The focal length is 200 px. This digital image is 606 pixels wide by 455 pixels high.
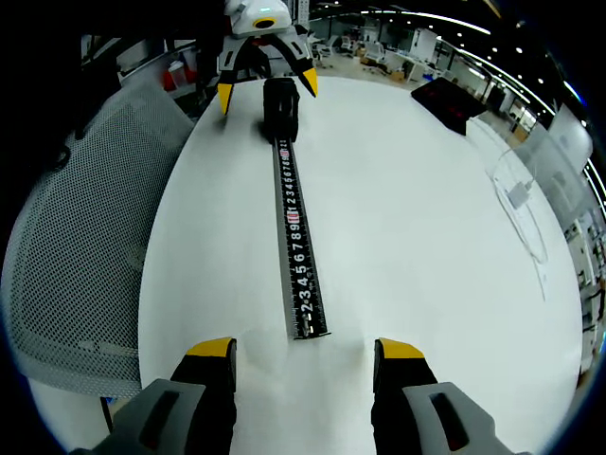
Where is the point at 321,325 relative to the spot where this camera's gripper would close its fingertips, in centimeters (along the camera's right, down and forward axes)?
(0.7, -0.3, 0.5)

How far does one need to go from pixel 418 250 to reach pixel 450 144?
1.020ft

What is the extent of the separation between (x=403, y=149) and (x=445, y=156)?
99mm

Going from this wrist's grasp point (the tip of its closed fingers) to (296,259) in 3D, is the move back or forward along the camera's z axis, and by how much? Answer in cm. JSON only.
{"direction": "forward", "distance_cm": 3.0}

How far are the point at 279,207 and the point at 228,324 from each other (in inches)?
4.55

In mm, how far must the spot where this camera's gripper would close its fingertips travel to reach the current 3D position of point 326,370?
35

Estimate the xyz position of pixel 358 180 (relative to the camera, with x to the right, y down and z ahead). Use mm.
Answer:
(61, -70, 219)

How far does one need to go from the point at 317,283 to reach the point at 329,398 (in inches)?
3.59

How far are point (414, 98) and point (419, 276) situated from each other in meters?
0.58

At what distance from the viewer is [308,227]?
0.17 meters

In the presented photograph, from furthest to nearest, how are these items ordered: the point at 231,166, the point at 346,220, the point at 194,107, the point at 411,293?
1. the point at 194,107
2. the point at 231,166
3. the point at 346,220
4. the point at 411,293

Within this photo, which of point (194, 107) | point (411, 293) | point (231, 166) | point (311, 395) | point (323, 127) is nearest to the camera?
point (311, 395)

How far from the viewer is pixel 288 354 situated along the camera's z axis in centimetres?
13.2

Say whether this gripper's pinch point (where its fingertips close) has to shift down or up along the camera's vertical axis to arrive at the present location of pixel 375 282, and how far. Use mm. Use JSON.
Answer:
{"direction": "up", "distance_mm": 27}

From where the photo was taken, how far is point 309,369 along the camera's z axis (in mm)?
126

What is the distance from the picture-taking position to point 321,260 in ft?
0.56

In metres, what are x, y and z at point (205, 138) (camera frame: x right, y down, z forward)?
(-0.156, -0.161, 0.259)

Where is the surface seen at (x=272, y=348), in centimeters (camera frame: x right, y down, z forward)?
(-2.4, 8.0, 13.3)

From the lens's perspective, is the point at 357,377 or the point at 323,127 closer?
the point at 357,377

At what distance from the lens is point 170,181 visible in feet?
0.69

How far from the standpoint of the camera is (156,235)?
173 millimetres

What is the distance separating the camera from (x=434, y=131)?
32.0 centimetres

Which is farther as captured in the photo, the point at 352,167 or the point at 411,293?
the point at 352,167

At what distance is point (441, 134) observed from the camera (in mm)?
321

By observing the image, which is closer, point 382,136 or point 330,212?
point 330,212

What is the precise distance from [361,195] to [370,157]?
77 mm

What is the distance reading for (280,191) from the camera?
7.64 inches
